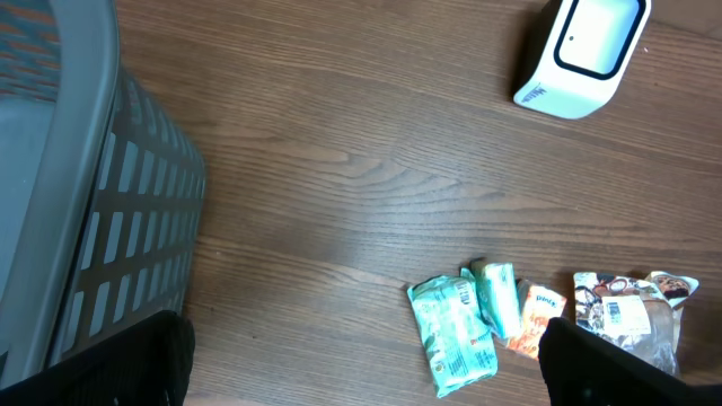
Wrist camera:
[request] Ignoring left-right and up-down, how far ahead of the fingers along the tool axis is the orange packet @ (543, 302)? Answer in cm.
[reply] About 23.7 cm
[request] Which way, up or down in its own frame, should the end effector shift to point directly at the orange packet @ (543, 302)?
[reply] Down
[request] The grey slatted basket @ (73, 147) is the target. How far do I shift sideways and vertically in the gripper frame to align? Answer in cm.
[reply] Left: 9.6 cm; up: 3.6 cm
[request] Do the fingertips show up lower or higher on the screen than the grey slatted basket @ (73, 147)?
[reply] Lower
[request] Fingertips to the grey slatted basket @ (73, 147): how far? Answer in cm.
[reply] About 11.2 cm
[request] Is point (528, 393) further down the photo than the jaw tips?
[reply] Yes
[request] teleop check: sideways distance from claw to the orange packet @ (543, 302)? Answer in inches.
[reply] Right: 7.7 in
